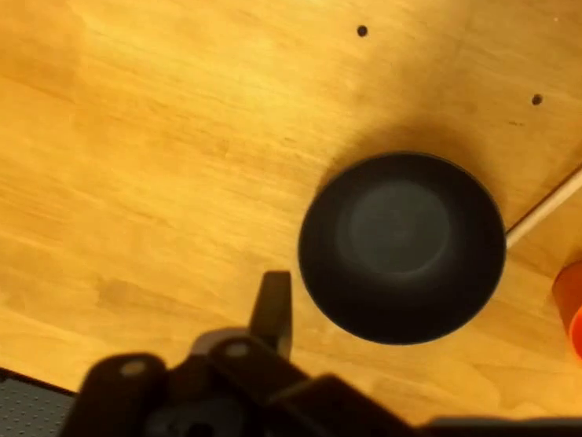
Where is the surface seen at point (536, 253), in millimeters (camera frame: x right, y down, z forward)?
(229, 33, 520)

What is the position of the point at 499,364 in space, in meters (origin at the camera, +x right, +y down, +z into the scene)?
(0.211, 0.147, 0.562)

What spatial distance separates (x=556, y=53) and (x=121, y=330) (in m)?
0.497

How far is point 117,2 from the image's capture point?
1.679 feet

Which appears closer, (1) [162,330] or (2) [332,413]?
(2) [332,413]

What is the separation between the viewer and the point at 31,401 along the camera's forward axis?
1341 millimetres

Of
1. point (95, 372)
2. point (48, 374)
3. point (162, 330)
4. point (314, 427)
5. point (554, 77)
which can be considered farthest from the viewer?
point (48, 374)

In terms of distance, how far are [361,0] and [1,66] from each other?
0.327 metres

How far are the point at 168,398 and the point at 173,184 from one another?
45.9 centimetres

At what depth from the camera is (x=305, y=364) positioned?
59.7 cm

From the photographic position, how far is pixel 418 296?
535 millimetres

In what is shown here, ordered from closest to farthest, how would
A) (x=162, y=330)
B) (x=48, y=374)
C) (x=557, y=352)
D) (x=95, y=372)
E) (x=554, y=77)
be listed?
(x=95, y=372) < (x=554, y=77) < (x=557, y=352) < (x=162, y=330) < (x=48, y=374)

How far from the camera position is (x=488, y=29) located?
1.538ft

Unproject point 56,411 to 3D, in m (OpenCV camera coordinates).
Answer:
(-0.520, 0.432, 1.332)

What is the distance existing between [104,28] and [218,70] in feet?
0.341

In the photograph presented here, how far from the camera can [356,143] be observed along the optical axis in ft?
1.692

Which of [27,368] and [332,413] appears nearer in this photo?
[332,413]

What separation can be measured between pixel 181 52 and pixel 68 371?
367 mm

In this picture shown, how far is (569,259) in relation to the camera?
51.7cm

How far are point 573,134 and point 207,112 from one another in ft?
1.060

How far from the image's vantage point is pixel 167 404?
0.110 metres

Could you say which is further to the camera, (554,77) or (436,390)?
(436,390)

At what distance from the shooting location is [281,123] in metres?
0.521
